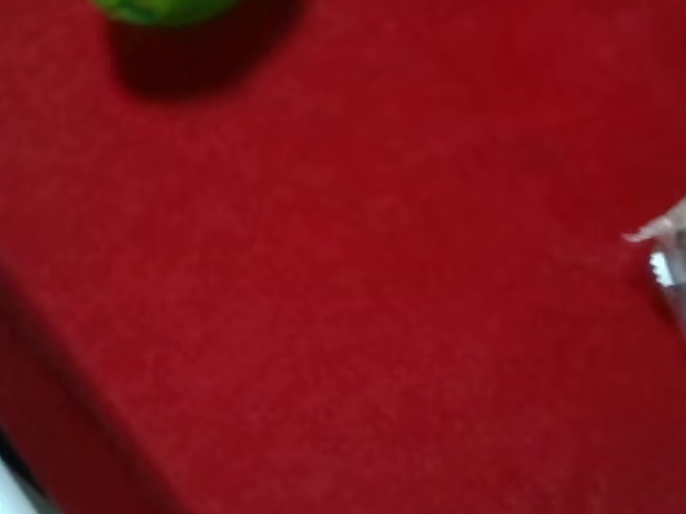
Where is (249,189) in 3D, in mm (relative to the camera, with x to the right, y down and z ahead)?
(-33, -24, 352)

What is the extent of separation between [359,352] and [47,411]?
112 millimetres

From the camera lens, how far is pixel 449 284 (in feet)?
1.128

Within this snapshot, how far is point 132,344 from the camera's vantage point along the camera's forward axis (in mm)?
338

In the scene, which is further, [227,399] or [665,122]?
[665,122]

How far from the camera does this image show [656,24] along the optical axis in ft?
1.211

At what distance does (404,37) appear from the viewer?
36.7 cm

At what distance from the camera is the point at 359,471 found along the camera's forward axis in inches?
12.89

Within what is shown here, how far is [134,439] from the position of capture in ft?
1.088

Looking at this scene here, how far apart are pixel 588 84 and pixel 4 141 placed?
0.208m

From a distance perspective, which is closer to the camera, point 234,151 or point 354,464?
point 354,464

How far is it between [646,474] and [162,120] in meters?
0.200

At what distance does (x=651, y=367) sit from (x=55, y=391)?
19.8 centimetres

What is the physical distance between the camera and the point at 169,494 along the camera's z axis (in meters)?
0.328

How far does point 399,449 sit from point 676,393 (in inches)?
3.61

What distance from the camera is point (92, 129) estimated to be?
1.173 ft

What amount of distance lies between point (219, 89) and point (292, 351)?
99 mm

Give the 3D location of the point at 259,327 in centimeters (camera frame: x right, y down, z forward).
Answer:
(-2.8, 2.4, 33.9)

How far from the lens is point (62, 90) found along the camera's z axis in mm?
361

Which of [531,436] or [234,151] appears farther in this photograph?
[234,151]

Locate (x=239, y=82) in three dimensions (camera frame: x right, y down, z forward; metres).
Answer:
(-0.037, -0.063, 0.362)
